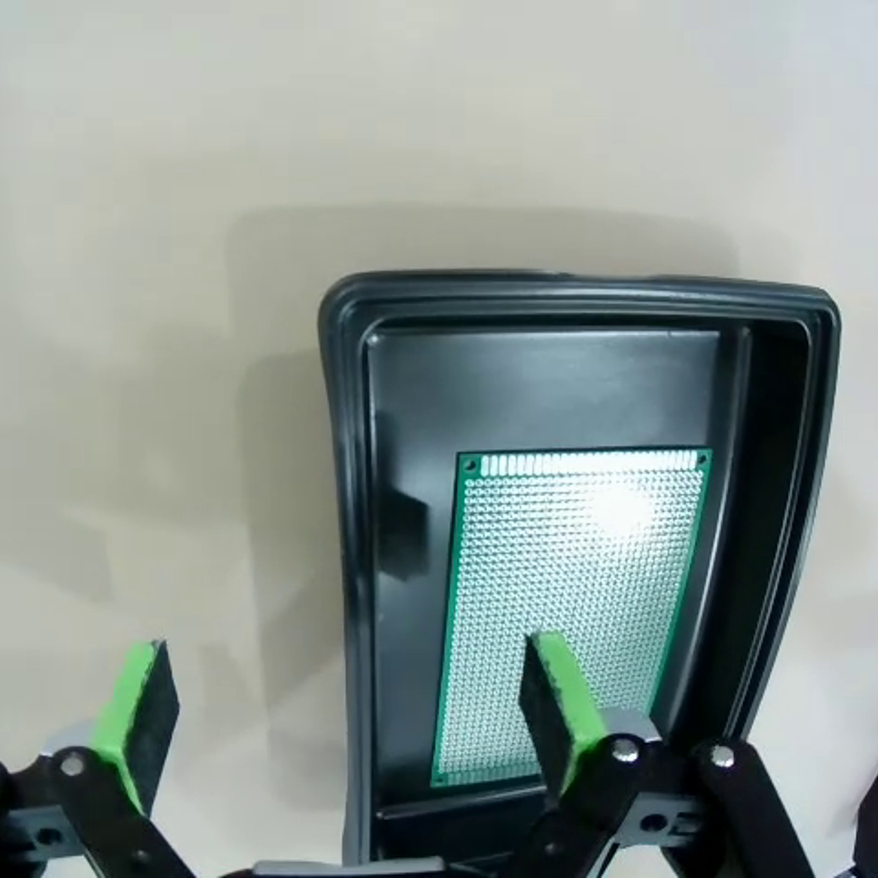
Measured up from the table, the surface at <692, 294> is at 29 millimeters.
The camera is 159 millimeters above the table.
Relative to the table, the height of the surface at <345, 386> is 31 millimeters.
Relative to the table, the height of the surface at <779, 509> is 24 millimeters.
